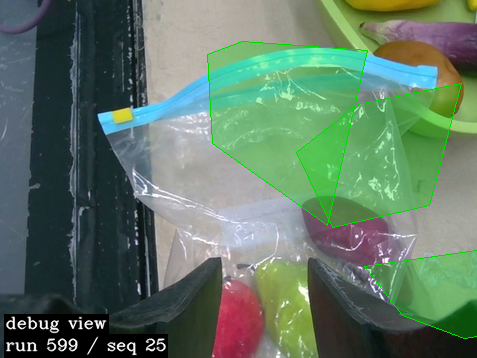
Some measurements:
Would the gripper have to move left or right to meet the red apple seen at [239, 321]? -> I'm going with left.
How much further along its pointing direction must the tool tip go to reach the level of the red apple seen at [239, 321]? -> Around 21 millimeters to go.
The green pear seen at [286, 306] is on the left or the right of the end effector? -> I'd say right.
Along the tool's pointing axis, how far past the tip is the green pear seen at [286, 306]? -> 30 millimeters along the approach axis.
